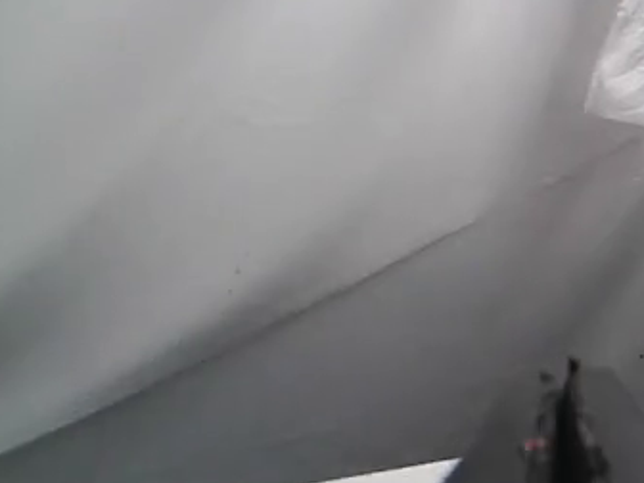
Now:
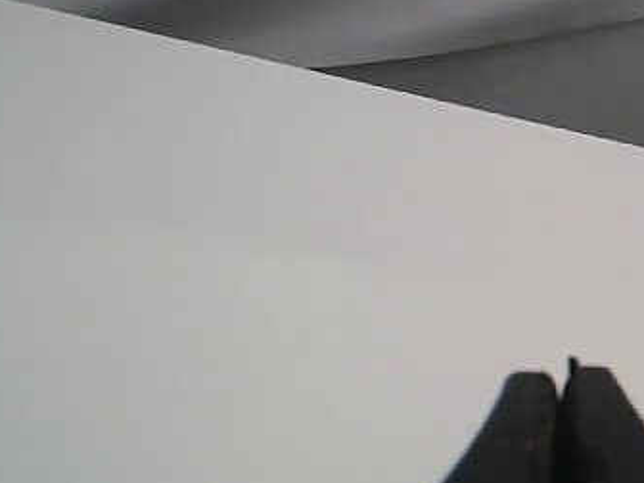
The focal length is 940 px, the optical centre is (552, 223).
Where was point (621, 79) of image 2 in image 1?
[310, 359]
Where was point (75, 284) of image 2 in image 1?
out of view
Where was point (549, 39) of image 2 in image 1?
[225, 351]
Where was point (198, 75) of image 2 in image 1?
out of view
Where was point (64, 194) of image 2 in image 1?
out of view
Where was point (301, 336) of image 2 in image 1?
out of view
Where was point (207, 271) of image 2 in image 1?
out of view
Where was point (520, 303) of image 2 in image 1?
out of view
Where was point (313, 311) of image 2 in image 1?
out of view
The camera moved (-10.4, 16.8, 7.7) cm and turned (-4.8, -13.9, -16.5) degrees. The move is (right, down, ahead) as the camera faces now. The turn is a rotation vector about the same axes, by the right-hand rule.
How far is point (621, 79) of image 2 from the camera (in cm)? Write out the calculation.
In image 1: (310, 359)
Lens distortion: small
With the camera's turn undone = (310, 359) rotated by (4.8, 13.9, 16.5) degrees = (525, 238)
Disparity in y = 238 - 79 = 159 px
Pixels from centre = 238 - 223 = 15 px
Depth = (focal length * move down - pixels from centre * move ahead) / disparity = (940 * 16.8 - 15 * 7.7) / 159 = (15792 - 115.5) / 159 = 15676.5 / 159 = 98.6 cm
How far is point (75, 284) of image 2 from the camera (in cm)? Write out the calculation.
In image 1: out of view, so can't triangulate
Estimated depth: about 40.5 cm
